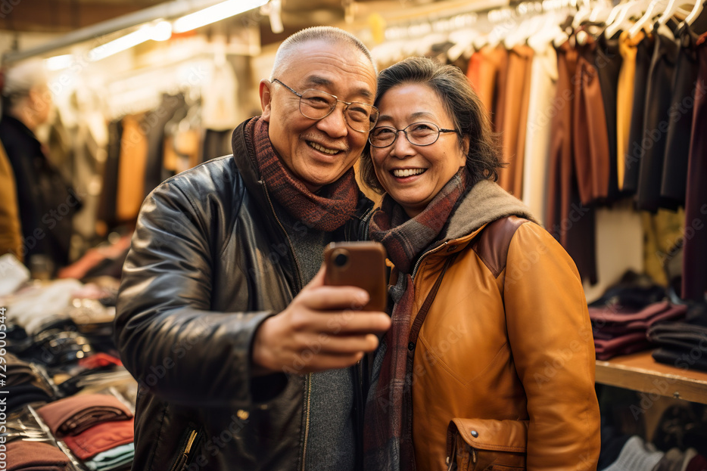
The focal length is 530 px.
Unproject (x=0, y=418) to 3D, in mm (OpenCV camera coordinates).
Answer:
(-1334, 692, 2033)

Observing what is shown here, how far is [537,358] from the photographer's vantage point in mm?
1337

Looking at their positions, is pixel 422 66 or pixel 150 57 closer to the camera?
pixel 422 66

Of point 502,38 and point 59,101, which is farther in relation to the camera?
point 59,101

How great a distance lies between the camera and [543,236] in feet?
4.70

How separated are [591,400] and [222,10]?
321cm

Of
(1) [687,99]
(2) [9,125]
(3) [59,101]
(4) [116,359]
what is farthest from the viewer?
(3) [59,101]

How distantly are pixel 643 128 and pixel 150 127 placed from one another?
14.6 feet

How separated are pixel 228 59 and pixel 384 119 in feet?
12.0

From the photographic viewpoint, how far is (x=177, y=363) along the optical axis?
3.04 ft

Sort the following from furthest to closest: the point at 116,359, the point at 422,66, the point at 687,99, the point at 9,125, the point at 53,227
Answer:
the point at 53,227 → the point at 9,125 → the point at 116,359 → the point at 687,99 → the point at 422,66

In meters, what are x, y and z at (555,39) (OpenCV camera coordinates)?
(1.02, -0.99, 2.67)

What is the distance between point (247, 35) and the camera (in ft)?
15.6

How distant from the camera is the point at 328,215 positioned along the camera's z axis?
4.70 ft

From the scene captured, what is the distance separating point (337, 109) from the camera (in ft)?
4.77

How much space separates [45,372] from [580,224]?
2.65 m

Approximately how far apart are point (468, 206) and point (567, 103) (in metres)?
1.42

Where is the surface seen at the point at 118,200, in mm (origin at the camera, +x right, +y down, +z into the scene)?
(-2454, -364, 5607)

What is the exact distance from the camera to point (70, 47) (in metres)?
4.75

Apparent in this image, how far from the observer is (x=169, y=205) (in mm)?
1244

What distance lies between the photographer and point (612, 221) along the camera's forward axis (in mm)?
2654

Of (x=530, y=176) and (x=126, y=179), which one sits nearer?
(x=530, y=176)

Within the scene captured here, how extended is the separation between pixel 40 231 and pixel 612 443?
15.4 feet
